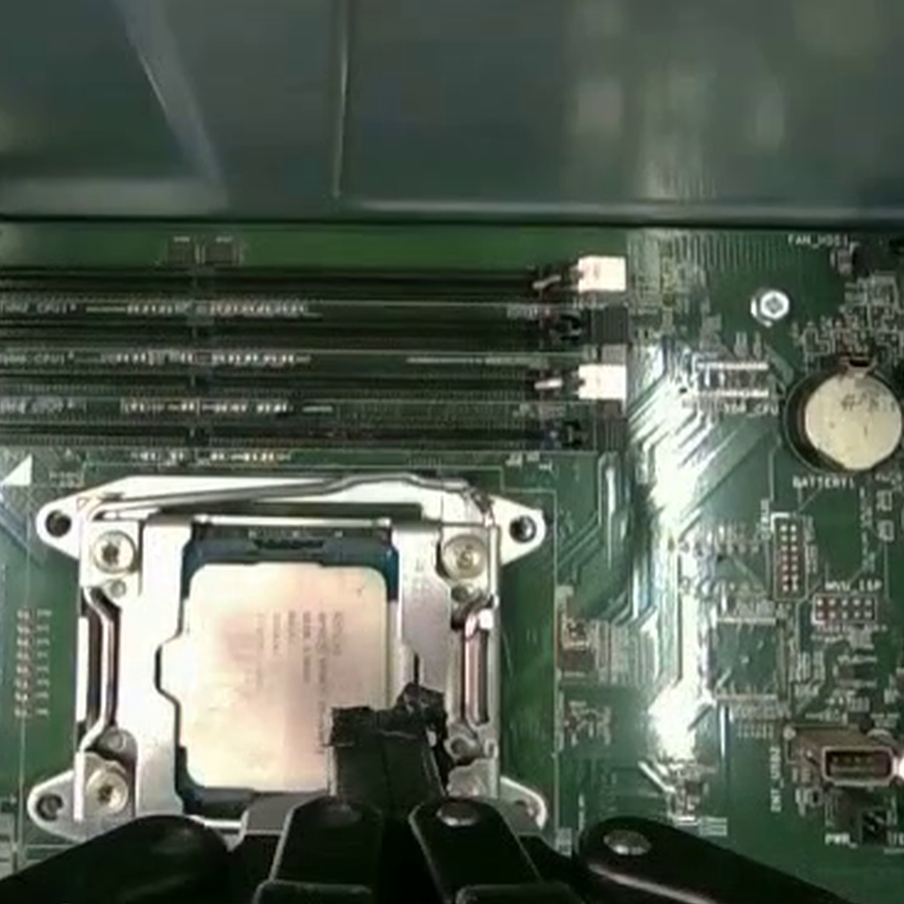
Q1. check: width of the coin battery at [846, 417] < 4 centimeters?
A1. yes

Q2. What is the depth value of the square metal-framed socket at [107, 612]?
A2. That's 195 millimeters.

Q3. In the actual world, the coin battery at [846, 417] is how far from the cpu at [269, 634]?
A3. approx 124 millimeters

